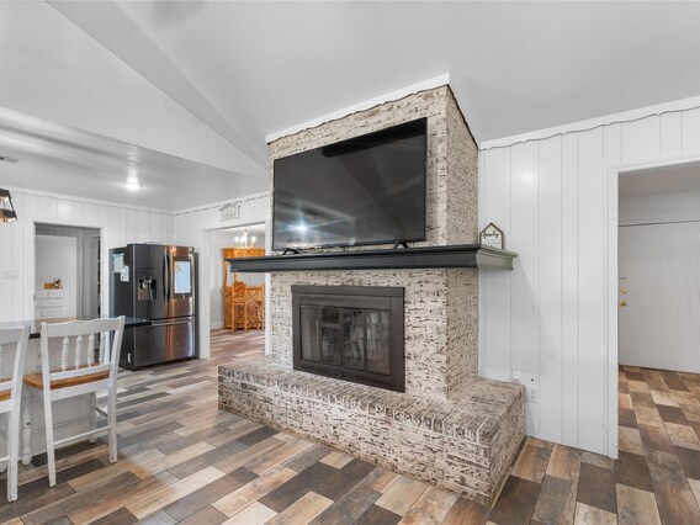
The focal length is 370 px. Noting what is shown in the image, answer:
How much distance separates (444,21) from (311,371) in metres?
2.63

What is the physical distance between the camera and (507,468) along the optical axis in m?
2.37

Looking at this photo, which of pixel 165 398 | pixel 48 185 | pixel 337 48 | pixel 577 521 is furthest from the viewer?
pixel 48 185

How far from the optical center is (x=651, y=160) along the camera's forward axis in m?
2.55

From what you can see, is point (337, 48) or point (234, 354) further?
point (234, 354)

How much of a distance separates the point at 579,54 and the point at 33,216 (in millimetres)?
5887

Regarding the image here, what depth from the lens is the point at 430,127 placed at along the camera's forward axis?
8.43 feet

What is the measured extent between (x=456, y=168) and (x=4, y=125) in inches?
132

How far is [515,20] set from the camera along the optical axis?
6.79 ft

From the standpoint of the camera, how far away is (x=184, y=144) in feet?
10.9

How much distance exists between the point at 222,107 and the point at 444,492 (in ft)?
10.9

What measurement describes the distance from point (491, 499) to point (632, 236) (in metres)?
4.78

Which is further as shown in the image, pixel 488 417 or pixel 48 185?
pixel 48 185

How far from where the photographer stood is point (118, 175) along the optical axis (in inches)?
157

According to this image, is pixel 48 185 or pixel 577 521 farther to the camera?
pixel 48 185

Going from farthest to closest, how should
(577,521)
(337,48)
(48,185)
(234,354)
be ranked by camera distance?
(234,354) > (48,185) > (337,48) > (577,521)

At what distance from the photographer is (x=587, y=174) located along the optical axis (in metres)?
2.73

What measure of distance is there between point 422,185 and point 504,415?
153cm

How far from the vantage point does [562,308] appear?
9.20ft

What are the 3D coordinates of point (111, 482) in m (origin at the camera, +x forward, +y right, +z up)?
(2.17, -1.43, -1.32)

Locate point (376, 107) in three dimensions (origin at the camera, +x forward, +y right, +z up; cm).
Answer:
(284, 20, 118)

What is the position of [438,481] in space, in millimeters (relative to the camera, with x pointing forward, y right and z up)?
(2209, 512, -1283)

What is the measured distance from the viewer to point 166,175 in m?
3.97
